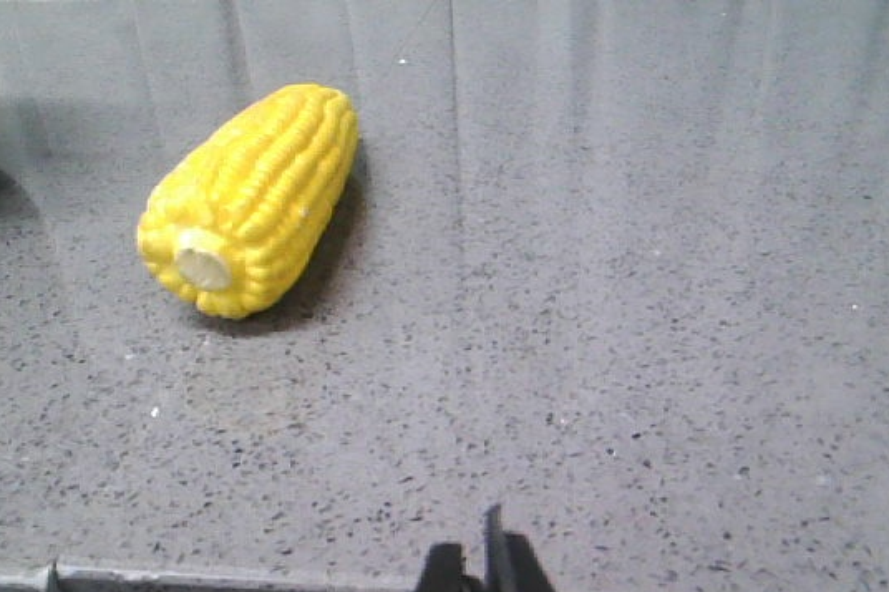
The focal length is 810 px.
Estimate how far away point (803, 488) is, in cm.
20.2
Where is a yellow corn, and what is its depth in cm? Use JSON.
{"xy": [233, 223], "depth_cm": 24.7}
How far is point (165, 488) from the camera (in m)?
0.207
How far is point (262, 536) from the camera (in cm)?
19.3
